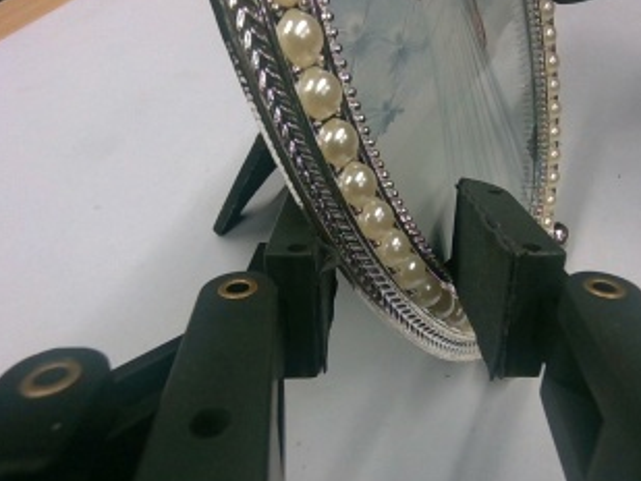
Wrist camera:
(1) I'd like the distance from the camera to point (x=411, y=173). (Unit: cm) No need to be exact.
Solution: 9 cm
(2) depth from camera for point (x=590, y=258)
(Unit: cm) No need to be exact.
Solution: 16 cm
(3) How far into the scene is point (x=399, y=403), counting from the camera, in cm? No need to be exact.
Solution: 14 cm
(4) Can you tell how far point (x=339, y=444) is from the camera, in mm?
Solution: 137 mm
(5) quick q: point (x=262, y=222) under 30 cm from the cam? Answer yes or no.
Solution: yes
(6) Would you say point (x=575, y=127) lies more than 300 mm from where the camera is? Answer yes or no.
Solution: no
